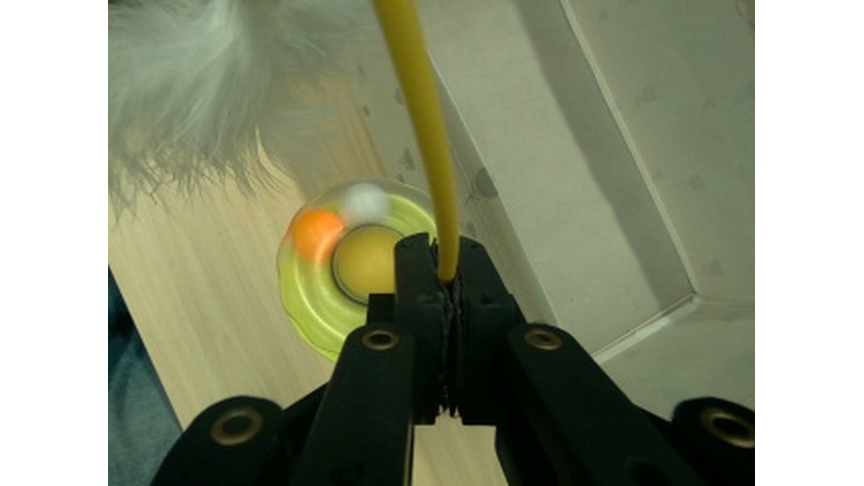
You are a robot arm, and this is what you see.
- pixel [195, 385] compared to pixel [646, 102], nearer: pixel [195, 385]
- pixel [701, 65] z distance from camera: 42 cm
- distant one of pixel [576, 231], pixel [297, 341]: pixel [576, 231]
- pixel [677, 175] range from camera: 48 cm
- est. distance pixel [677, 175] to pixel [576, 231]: 12 cm
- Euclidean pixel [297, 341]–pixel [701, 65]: 45 cm
